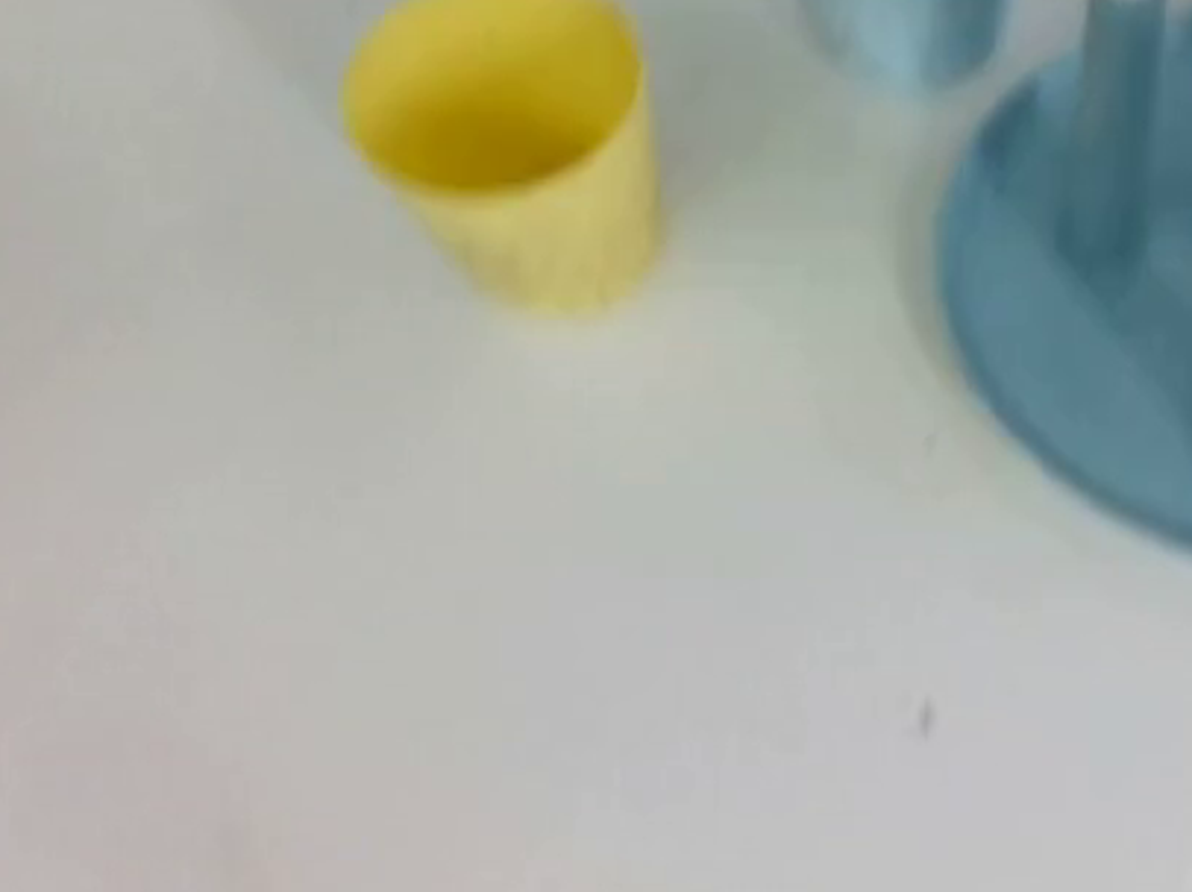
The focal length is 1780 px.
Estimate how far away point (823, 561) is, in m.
0.463
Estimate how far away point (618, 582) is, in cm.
46.6
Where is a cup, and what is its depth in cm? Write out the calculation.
Location: (497, 101)
Edge pixels: (427, 223), (635, 41)
Span in pixels = √((635 − 427)² + (223 − 41)²) = 276 px
Physical span ≈ 7.2 cm
Depth = focal length × physical span ÷ span in pixels = 1780 × 7.2 ÷ 276 = 46.4 cm
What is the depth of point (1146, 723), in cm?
43.1
